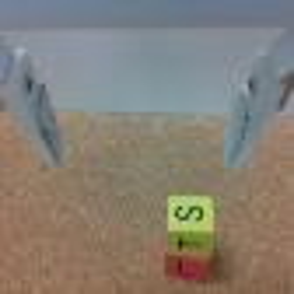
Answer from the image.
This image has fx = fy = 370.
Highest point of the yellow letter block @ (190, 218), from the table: 7cm
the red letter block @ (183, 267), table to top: 3cm
